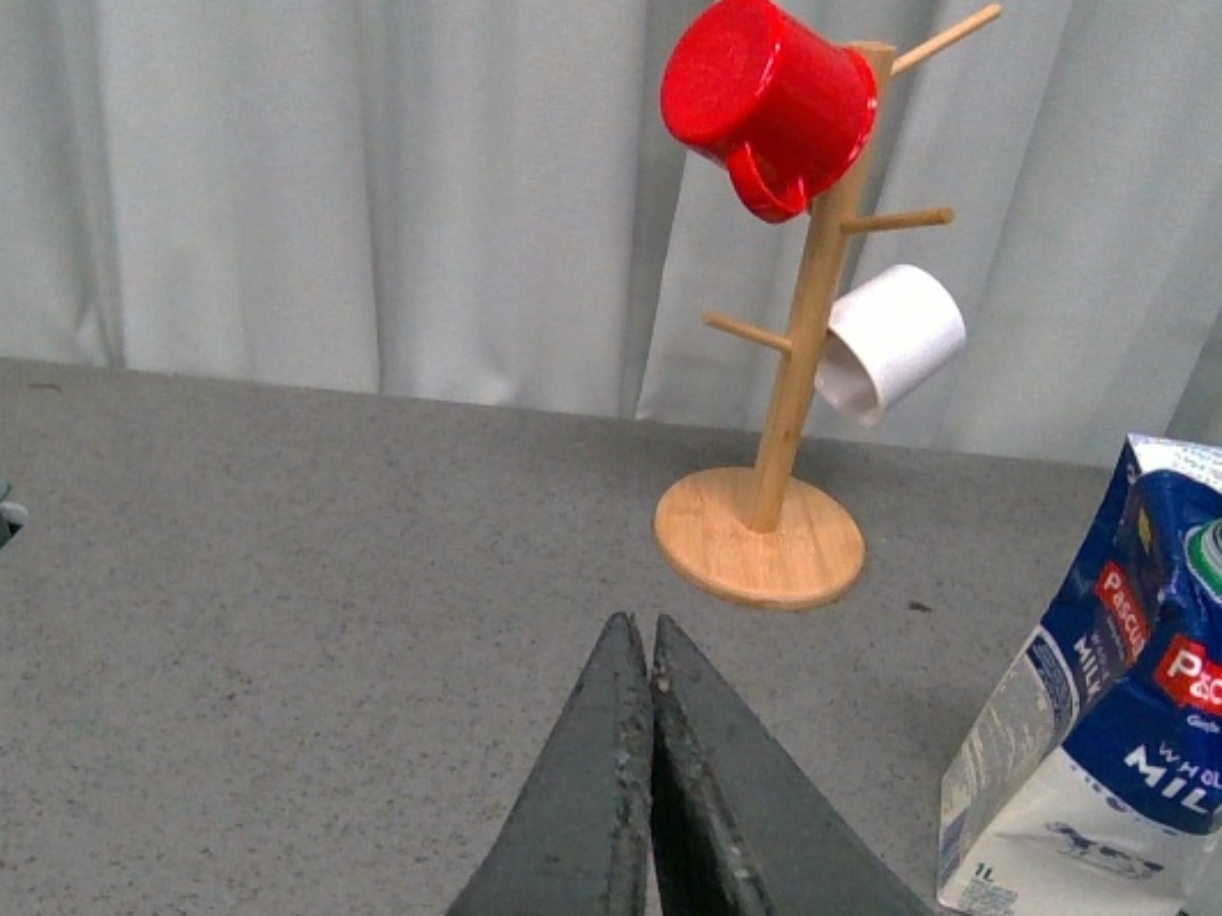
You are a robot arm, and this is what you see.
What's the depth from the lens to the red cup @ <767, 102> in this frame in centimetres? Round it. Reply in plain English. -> The camera is 37 centimetres from the red cup @ <767, 102>.
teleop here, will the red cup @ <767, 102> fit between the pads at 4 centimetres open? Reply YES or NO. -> NO
